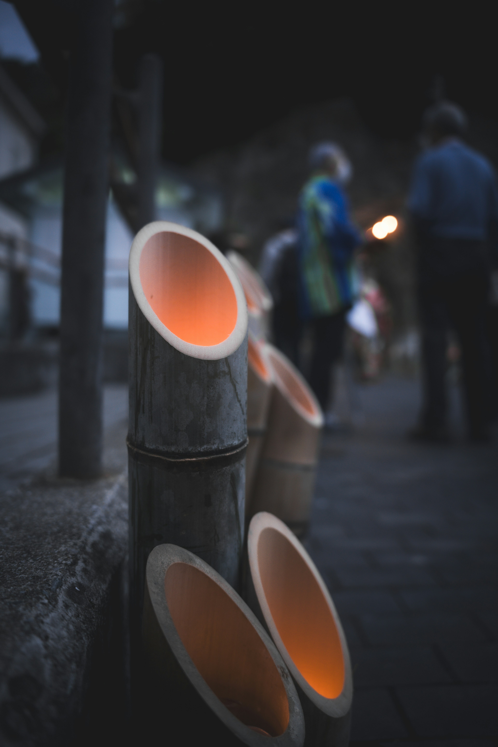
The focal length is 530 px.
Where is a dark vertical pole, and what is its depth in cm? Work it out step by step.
Position in the image: (148, 135)
Edges: (144, 225), (153, 54)
Span in pixels = sqrt((153 - 144)**2 + (225 - 54)**2) = 171 px
Actual span ~ 61.2 cm
Depth = focal length * actual span / span in pixels = 530 * 61.2 / 171 = 189.7 cm
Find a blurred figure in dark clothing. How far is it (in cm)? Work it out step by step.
Position in the image: (325, 261)
Edges: (325, 409), (327, 143)
Span in pixels = sqrt((327 - 325)**2 + (409 - 143)**2) = 266 px
Actual span ~ 145.3 cm
Depth = focal length * actual span / span in pixels = 530 * 145.3 / 266 = 289.5 cm
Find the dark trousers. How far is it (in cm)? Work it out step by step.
Position in the image: (473, 340)
Edges: (453, 276), (471, 435)
Span in pixels = sqrt((471 - 453)**2 + (435 - 276)**2) = 160 px
Actual span ~ 94.1 cm
Depth = focal length * actual span / span in pixels = 530 * 94.1 / 160 = 311.7 cm
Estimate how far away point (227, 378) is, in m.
0.892
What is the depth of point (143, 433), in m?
0.893
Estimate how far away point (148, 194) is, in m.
1.956
